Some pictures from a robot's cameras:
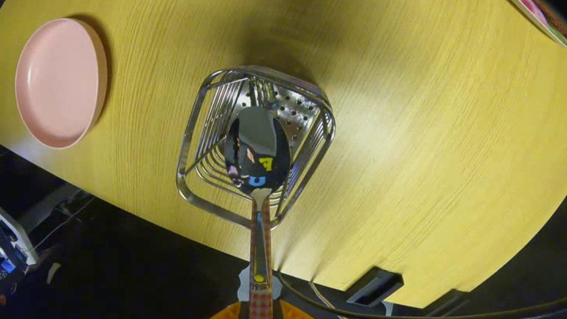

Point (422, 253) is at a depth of 28.0 cm.
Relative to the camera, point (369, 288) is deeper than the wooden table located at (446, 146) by 7.7 cm.
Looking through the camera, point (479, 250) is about 26.3 cm away.
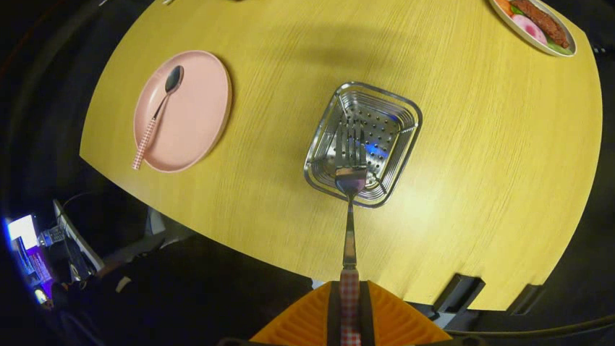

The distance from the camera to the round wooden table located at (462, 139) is 24.9 cm.
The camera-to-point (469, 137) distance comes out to 24.6 cm.
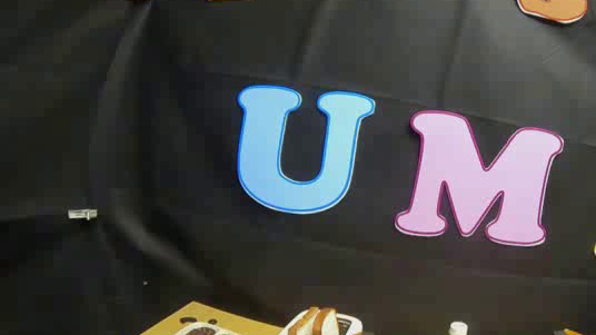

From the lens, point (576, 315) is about 66.5 cm away.
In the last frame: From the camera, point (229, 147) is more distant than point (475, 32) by 21.0 cm.
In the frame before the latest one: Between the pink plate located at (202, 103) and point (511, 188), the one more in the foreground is point (511, 188).
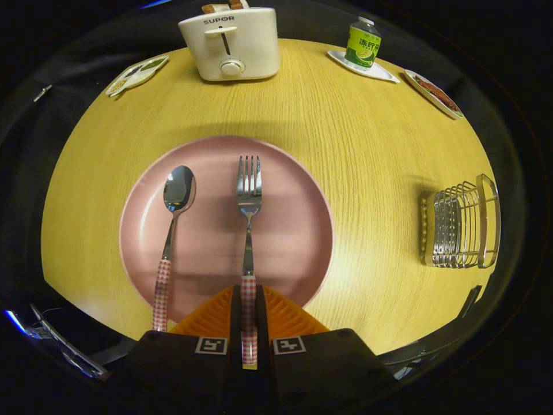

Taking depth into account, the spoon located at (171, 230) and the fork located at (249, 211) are 8.5 cm apart.
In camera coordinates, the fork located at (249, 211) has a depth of 17.0 cm.
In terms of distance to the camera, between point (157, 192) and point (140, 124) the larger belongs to point (140, 124).
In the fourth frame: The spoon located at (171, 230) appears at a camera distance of 17.1 cm.
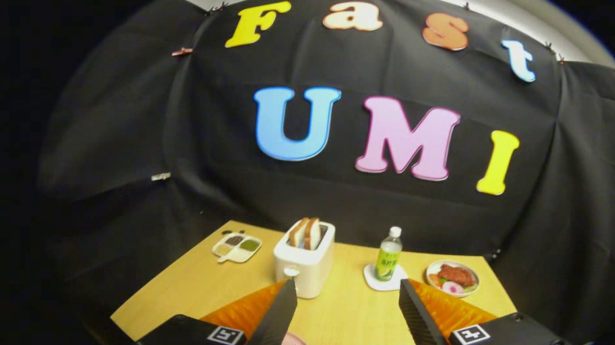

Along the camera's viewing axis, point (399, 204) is 78.9 cm out.
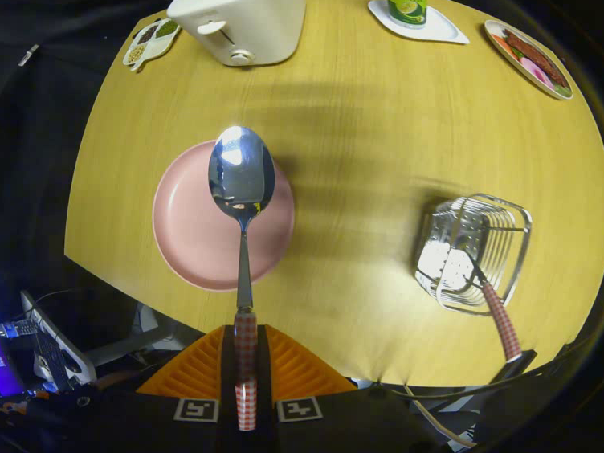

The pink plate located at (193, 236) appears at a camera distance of 35.6 cm.
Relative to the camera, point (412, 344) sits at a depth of 28.7 cm.
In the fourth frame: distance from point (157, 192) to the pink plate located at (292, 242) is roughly 16.0 cm
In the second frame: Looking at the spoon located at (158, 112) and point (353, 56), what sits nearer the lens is point (353, 56).
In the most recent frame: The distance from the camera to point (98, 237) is 42.9 cm.
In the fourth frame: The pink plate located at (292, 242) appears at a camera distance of 17.7 cm.
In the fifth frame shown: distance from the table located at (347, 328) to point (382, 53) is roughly 103.5 cm
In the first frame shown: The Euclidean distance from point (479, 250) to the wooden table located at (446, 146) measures 19.6 cm.
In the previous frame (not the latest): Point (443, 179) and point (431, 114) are 30.1 cm apart.
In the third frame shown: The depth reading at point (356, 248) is 85.2 cm.
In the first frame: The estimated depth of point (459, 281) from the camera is 29.2 cm.
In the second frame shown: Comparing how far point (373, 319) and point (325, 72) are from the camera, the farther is point (325, 72).
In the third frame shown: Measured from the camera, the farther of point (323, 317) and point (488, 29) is point (488, 29).
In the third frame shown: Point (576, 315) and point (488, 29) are 89.6 cm apart.
